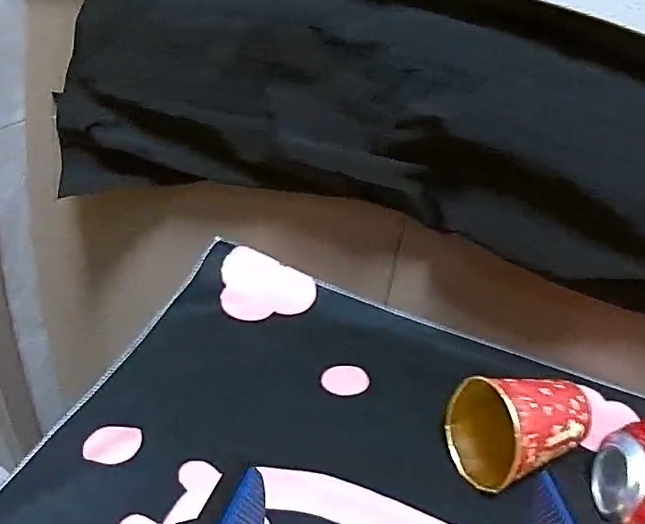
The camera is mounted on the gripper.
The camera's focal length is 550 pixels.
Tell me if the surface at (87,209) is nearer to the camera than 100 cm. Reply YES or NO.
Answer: YES.
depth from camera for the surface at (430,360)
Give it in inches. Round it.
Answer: 17 in.
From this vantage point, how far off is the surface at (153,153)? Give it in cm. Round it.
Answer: 49 cm.
